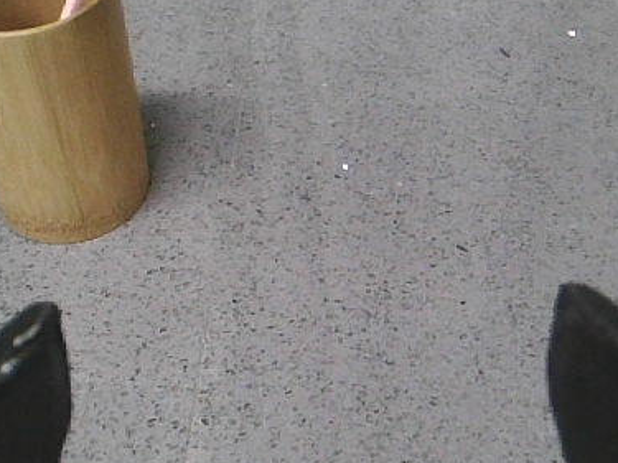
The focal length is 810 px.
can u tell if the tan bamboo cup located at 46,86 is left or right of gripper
Left
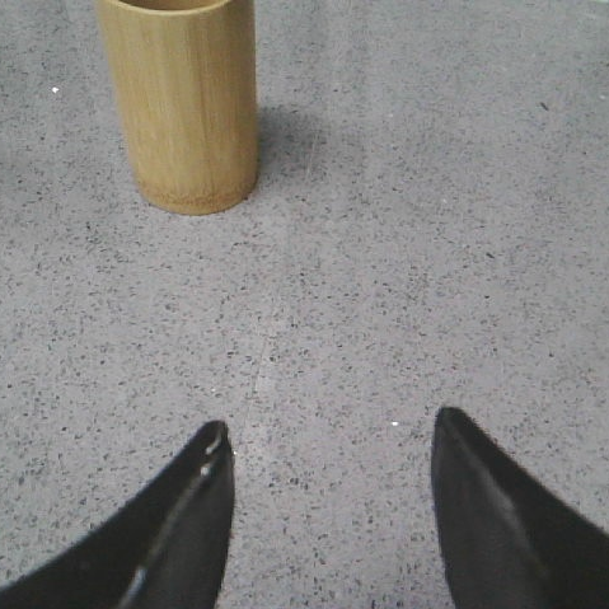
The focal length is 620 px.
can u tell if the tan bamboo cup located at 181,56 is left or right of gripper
Left
